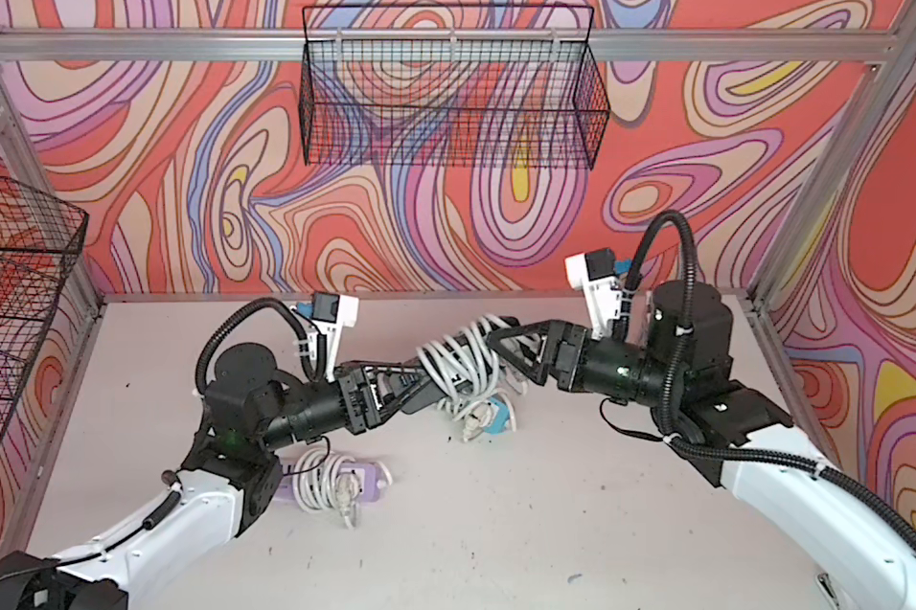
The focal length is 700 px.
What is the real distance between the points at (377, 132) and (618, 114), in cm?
35.1
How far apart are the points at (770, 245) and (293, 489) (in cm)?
89.5
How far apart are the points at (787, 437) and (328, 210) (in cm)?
77.5
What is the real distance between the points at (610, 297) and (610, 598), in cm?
41.4
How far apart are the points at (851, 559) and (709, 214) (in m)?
0.788
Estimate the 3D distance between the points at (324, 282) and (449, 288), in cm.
22.4
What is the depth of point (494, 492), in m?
0.985
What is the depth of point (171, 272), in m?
1.221
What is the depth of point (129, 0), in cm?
88.9
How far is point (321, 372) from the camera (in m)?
0.685
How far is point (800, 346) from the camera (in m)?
1.158
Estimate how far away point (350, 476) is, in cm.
91.4
